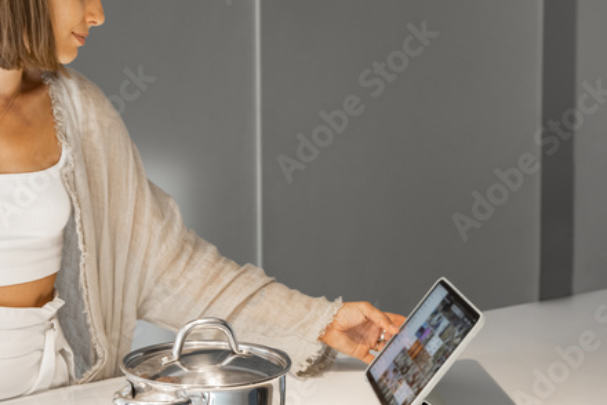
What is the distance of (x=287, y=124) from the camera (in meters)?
3.70

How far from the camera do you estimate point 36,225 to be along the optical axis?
1.66 metres

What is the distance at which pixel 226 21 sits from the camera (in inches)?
139

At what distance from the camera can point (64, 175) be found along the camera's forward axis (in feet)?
5.54

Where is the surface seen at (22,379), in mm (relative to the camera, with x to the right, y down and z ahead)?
(-425, 268, 1655)

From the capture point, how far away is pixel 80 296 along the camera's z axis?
1750 mm

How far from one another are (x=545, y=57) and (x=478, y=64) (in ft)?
0.75

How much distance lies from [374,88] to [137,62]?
879 millimetres

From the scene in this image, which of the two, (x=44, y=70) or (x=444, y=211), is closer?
(x=44, y=70)

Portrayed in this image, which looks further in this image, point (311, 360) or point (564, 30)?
point (564, 30)

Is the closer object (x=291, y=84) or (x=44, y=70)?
(x=44, y=70)

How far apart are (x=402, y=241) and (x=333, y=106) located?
549 millimetres

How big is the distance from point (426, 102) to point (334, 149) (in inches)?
13.9

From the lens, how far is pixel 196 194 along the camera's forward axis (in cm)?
358

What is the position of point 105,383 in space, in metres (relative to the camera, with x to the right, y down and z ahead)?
(-0.28, 0.26, 1.56)

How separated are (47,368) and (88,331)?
11 cm

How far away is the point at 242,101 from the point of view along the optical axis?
11.9 feet

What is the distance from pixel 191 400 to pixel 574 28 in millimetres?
2676

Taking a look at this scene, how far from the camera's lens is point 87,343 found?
1.79 meters

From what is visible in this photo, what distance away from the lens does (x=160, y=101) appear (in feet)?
11.2

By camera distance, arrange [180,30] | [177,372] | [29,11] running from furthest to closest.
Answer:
[180,30], [29,11], [177,372]

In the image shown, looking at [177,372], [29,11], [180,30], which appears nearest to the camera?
[177,372]

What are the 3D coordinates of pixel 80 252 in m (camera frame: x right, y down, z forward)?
(-0.35, 0.08, 1.72)
